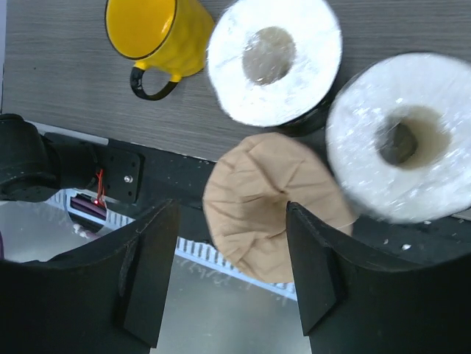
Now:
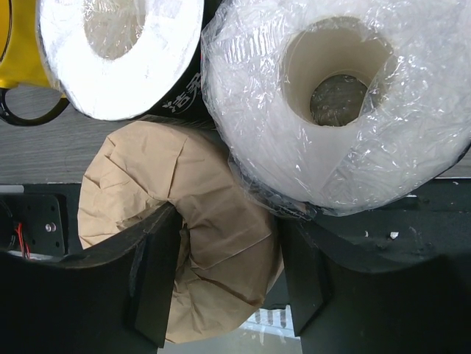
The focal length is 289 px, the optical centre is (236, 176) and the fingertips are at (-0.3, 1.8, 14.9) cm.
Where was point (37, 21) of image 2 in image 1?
[207, 47]
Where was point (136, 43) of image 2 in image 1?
[281, 79]
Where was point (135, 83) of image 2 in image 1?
[273, 105]
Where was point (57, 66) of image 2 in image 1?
[215, 78]
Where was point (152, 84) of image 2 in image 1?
[287, 109]
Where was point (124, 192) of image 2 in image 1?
[251, 177]
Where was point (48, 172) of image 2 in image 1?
[134, 134]
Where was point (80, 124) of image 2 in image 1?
[174, 103]
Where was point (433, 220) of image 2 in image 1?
[438, 243]
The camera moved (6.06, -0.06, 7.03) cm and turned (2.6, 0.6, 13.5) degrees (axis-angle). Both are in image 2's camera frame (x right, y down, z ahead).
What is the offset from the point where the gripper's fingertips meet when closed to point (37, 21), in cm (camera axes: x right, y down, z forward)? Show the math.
Same point in image 1: (207, 47)
Lens distortion: small
With the camera's turn undone = (207, 47) rotated by (-2.6, -0.6, -13.5) degrees = (177, 73)
Parallax in x = 177 − 37 = 140 px
Pixels from centre = 177 − 236 = -59 px
Depth = (focal length × move right − pixels from centre × move ahead) / parallax = (289 × 6.06 − (-59) × 7.03) / 140 = (1751.34 − (-414.77)) / 140 = 2166.11 / 140 = 15.5 cm
Right of the camera = (x − centre x) × depth / focal length = (37 − 236) × 15.5 / 289 = -10.7 cm
Down from the camera = (y − centre y) × depth / focal length = (21 − 176) × 15.5 / 289 = -8.3 cm
Offset = (right, down, depth) − fingertips = (-10.7, -8.3, 15.5) − (-0.3, 1.8, 14.9) = (-10.4, -10.1, 0.6) cm
Between the fingers? no
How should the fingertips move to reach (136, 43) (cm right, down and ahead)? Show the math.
Same point in image 1: (281, 79)
Lens distortion: small
With the camera's turn undone = (281, 79) rotated by (-2.6, -0.6, -13.5) degrees = (255, 86)
Parallax in x = 255 − 136 = 119 px
Pixels from centre = 255 − 236 = 19 px
Depth = (focal length × move right − pixels from centre × move ahead) / parallax = (289 × 6.06 − 19 × 7.03) / 119 = (1751.34 − 133.57) / 119 = 1617.77 / 119 = 13.6 cm
Right of the camera = (x − centre x) × depth / focal length = (136 − 236) × 13.6 / 289 = -4.7 cm
Down from the camera = (y − centre y) × depth / focal length = (43 − 176) × 13.6 / 289 = -6.3 cm
Offset = (right, down, depth) − fingertips = (-4.7, -6.3, 13.6) − (-0.3, 1.8, 14.9) = (-4.4, -8.1, -1.3) cm
Between the fingers? no
